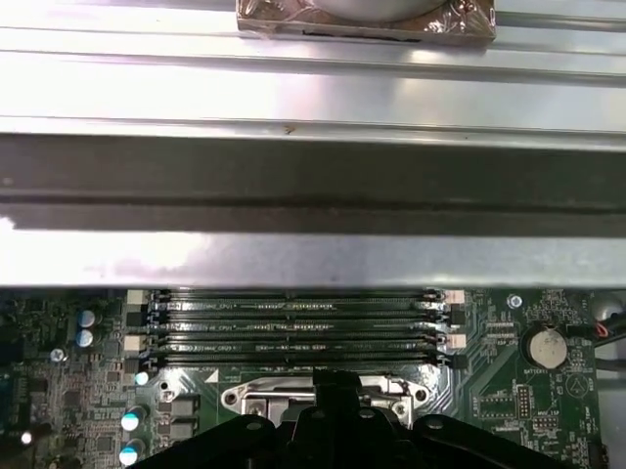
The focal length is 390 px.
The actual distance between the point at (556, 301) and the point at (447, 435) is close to 0.14 metres.
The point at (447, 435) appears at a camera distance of 0.10 metres.
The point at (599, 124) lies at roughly 0.25 metres from the camera.
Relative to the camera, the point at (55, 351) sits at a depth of 0.19 metres.
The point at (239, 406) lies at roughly 0.19 metres from the camera.
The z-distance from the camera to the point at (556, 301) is 0.21 metres.
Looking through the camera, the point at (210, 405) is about 0.19 metres away.
